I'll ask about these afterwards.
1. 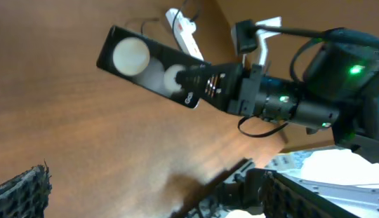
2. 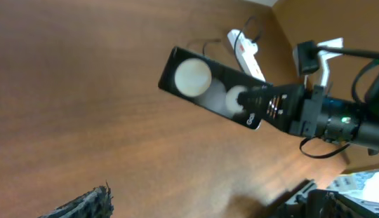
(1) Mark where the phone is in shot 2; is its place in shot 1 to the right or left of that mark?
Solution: Left.
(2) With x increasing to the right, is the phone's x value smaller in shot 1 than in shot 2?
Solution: Yes.
